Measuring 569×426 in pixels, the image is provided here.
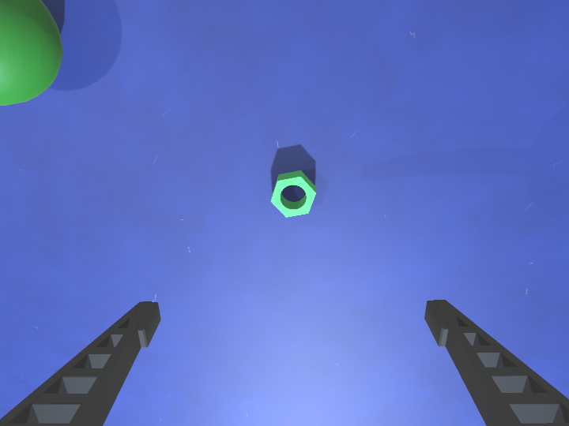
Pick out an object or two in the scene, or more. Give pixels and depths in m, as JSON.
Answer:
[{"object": "nut", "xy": [297, 205], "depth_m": 0.251}]

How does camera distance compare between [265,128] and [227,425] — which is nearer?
[265,128]

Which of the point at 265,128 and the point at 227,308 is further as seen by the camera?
the point at 227,308

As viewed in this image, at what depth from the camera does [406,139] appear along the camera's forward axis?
239 mm

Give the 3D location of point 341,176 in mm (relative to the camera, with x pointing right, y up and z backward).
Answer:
(38, 24, -250)

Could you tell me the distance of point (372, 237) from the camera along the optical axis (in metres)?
0.267

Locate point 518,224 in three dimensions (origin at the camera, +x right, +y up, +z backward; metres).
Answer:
(0.159, -0.008, -0.259)

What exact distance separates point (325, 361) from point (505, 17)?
0.268m

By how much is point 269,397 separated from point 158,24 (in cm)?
29.9

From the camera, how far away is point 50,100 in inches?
9.38

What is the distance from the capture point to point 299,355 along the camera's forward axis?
0.313 metres

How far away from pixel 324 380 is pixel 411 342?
8.0 centimetres

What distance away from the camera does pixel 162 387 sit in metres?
0.334

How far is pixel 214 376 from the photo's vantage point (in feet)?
1.071

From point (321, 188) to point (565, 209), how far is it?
163mm

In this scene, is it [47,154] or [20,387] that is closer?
[47,154]

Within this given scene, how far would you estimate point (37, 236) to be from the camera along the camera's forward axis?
0.912ft

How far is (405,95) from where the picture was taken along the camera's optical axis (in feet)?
0.749
